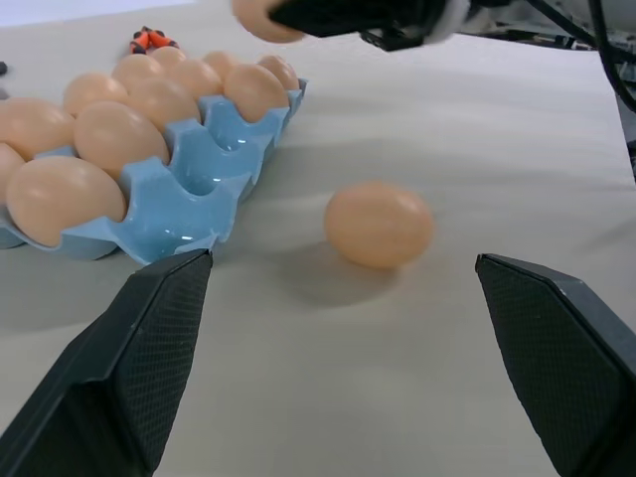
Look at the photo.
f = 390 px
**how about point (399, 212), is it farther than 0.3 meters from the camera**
No.

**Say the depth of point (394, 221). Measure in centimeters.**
Its depth is about 17.1 centimeters.

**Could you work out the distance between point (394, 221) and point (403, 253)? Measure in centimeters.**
Just about 1.6 centimeters.

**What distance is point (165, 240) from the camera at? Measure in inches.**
Point (165, 240) sits about 7.2 inches away.

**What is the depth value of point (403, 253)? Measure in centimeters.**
I'd say 17.6 centimeters.

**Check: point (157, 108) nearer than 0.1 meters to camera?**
No.

